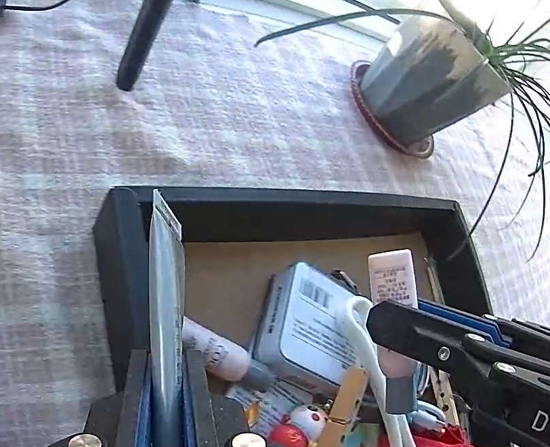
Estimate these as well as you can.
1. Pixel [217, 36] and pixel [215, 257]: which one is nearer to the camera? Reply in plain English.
Pixel [215, 257] is nearer the lens.
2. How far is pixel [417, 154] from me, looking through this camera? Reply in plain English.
It's 440 mm away.
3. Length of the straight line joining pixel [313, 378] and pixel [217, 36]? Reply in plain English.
~294 mm
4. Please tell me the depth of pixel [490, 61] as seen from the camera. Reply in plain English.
Somewhere near 346 mm.
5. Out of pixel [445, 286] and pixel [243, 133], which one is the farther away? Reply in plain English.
That's pixel [445, 286].
